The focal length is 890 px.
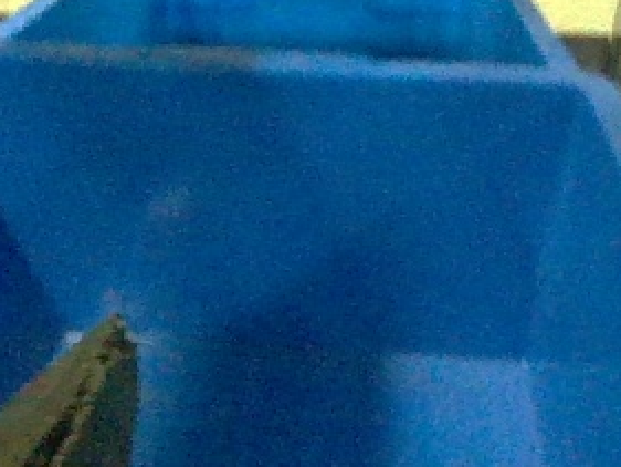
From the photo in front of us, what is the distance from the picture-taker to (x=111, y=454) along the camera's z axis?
9.5 centimetres

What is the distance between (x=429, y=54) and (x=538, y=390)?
0.473 meters

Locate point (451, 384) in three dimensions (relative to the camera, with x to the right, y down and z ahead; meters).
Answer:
(0.077, 0.080, 0.483)

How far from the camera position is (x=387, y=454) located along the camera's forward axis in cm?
44.3

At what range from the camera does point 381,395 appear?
47.5cm

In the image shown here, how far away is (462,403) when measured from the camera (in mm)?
470

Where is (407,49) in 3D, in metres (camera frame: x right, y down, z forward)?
(0.098, -0.183, 0.866)

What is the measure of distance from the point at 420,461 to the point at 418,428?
20 mm

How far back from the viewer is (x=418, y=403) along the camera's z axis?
1.544ft

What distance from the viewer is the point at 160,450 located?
44.5 cm

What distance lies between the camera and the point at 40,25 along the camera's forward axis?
0.558 metres

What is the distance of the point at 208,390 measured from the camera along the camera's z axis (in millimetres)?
479

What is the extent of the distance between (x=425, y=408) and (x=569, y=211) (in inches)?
5.08

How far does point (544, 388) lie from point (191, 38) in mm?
548

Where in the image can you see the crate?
(277,204)
